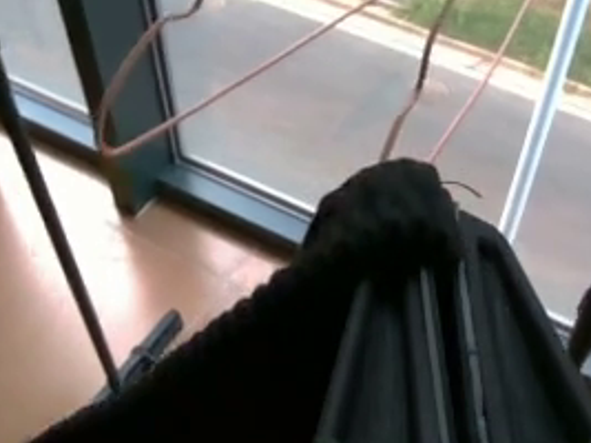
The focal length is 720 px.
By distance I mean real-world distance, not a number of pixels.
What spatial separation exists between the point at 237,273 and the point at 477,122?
0.576 meters

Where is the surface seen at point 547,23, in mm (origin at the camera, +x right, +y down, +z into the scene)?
(396, -310, 1091)

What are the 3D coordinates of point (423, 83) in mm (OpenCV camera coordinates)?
(237, -252, 1295)

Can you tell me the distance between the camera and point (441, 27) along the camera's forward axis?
120.1 centimetres

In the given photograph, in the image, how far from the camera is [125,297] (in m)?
1.472

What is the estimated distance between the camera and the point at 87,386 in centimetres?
133.5

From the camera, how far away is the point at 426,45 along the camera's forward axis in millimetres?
1220

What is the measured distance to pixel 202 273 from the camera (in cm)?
150.8

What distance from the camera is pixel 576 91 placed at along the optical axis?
1141mm

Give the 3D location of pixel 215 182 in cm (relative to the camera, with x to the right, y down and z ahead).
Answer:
(-17.4, -8.8, 166.8)

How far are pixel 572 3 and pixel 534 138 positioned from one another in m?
0.262

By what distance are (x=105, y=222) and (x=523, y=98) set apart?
92.1 centimetres

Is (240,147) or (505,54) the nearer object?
(505,54)

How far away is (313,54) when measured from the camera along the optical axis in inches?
54.66

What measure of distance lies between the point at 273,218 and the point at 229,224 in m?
0.097

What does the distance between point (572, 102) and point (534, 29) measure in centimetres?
14.2

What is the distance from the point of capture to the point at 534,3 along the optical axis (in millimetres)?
1085

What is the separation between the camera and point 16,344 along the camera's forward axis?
1.388 metres

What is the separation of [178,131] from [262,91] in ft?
0.941
